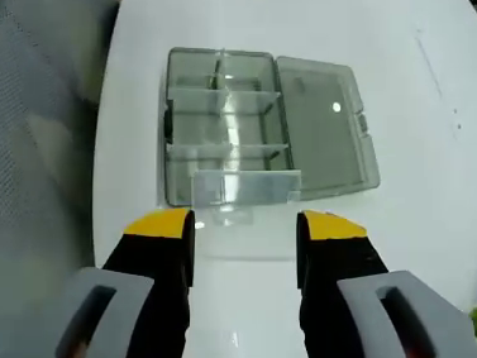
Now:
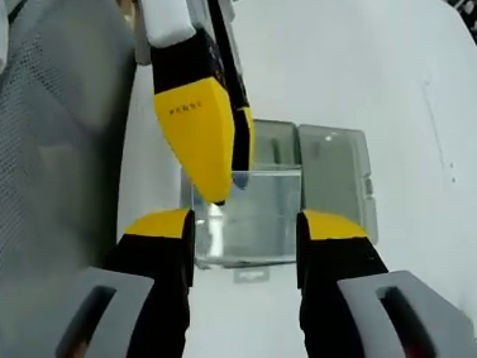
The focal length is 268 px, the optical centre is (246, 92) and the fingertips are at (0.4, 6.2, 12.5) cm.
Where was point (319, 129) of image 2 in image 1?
[301, 62]
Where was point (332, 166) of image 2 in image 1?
[318, 101]
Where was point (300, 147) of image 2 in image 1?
[280, 77]
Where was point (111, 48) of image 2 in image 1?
[92, 5]
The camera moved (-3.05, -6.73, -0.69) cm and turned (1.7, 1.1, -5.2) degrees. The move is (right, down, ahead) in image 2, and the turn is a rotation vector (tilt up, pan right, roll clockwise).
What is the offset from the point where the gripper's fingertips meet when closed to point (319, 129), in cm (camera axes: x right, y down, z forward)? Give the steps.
Match in image 1: (301, 62)
Lens distortion: small
With the camera's turn undone = (301, 62) rotated by (-1.7, -1.1, 5.2) degrees = (298, 75)
Parallax in y = 75 - 129 = -54 px
Pixels from centre = 75 - 92 = -17 px
Depth = (focal length * move down - pixels from centre * move ahead) / parallax = (268 * (-6.73) - (-17) * (-0.69)) / (-54) = (-1803.64 - 11.73) / (-54) = -1815.37 / (-54) = 33.6 cm
Right of the camera ~ 9.4 cm
Down from the camera ~ 4.7 cm
From the fingertips = (right, down, depth) - fingertips = (9.4, 4.7, 33.6) - (0.4, 6.2, 12.5) = (9.0, -1.5, 21.1) cm
Between the fingers? no
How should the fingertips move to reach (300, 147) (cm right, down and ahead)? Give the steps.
Match in image 1: (280, 77)
Lens distortion: small
With the camera's turn undone = (280, 77) rotated by (-1.7, -1.1, 5.2) degrees = (276, 88)
Parallax in y = 88 - 147 = -59 px
Pixels from centre = 88 - 92 = -4 px
Depth = (focal length * move down - pixels from centre * move ahead) / parallax = (268 * (-6.73) - (-4) * (-0.69)) / (-59) = (-1803.64 - 2.76) / (-59) = -1806.4 / (-59) = 30.6 cm
Right of the camera ~ 6.3 cm
Down from the camera ~ 6.4 cm
From the fingertips = (right, down, depth) - fingertips = (6.3, 6.4, 30.6) - (0.4, 6.2, 12.5) = (5.9, 0.2, 18.1) cm
Between the fingers? no
